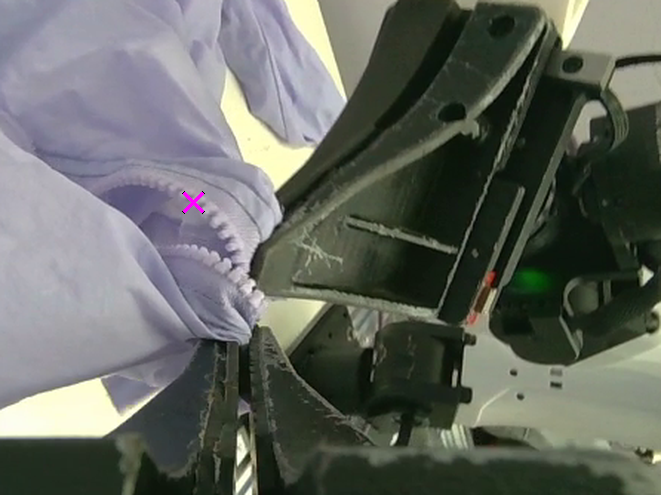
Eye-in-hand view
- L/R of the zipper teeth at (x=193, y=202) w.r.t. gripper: left
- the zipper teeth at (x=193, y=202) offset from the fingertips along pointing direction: 1.0 inches
